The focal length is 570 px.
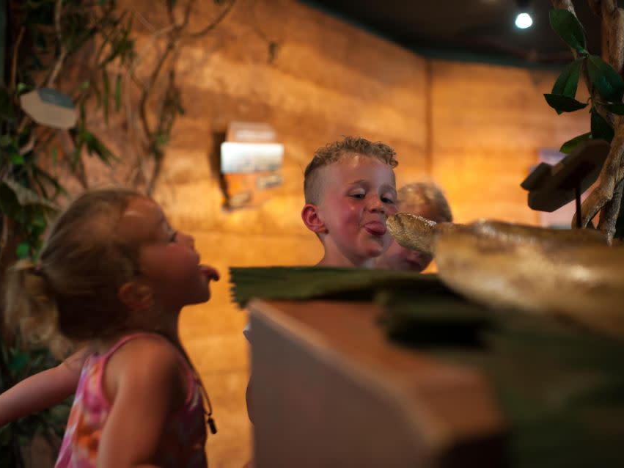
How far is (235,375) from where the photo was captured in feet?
9.74

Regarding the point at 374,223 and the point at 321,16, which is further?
the point at 321,16

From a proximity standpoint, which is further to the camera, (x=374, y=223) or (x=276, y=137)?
(x=276, y=137)

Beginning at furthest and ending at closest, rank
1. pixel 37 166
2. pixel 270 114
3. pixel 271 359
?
pixel 270 114 > pixel 37 166 > pixel 271 359

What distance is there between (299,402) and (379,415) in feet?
0.40

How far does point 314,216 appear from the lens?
164 cm

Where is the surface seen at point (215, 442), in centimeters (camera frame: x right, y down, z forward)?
(-48, 104, 287)

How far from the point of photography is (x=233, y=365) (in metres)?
2.96

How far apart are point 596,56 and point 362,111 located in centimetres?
298

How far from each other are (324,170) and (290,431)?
4.20 ft

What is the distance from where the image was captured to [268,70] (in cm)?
316

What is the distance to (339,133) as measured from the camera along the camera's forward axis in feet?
11.6

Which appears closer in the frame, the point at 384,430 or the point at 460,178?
the point at 384,430

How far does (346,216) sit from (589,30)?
11.1 feet

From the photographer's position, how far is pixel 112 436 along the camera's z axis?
32.3 inches

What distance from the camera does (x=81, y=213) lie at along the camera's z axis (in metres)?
1.01

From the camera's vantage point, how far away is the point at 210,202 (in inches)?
113

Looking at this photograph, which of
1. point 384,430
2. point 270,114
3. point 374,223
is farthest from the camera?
point 270,114

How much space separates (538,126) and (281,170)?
242 centimetres

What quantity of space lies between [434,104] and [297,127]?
1.55m

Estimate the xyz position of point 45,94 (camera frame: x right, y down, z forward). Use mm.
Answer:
(-908, -477, 1979)

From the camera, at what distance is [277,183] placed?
3.14 meters

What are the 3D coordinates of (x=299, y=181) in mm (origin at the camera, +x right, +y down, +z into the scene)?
(-72, -302, 3307)
